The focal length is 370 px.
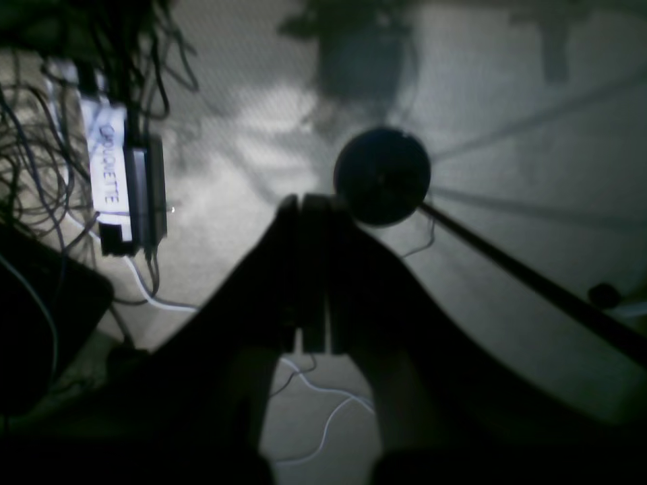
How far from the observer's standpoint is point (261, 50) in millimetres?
289

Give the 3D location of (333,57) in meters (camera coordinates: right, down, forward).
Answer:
(0.008, -0.145, 0.291)

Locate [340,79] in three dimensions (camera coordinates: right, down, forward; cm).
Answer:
(1.4, -13.0, 29.6)

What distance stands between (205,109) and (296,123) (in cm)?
7.4

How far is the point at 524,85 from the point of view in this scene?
0.997 feet

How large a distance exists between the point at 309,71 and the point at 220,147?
0.10 m

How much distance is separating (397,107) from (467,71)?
0.200 ft

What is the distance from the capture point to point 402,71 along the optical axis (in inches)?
11.49

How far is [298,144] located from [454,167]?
13.7cm

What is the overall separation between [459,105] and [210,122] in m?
0.20

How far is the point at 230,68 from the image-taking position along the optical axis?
0.955 feet

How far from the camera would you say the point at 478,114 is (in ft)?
1.01

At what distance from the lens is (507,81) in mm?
301

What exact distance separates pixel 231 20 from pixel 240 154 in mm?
100

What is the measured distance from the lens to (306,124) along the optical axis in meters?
0.31

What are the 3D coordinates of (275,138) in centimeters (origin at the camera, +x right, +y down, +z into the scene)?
(-4.1, -8.8, 31.4)

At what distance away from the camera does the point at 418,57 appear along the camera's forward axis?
28.8 cm

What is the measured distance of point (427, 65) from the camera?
29.1 centimetres
